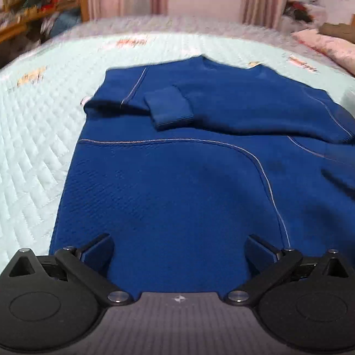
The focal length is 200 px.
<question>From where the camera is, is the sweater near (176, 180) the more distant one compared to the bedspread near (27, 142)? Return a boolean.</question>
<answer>false</answer>
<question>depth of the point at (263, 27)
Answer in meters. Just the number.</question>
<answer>1.652</answer>
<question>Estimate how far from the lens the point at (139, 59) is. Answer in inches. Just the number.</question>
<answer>15.7</answer>
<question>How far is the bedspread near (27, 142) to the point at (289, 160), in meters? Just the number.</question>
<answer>0.326</answer>
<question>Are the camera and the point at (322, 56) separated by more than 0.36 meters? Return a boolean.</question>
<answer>true</answer>
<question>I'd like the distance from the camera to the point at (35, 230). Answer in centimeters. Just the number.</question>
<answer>14.3</answer>
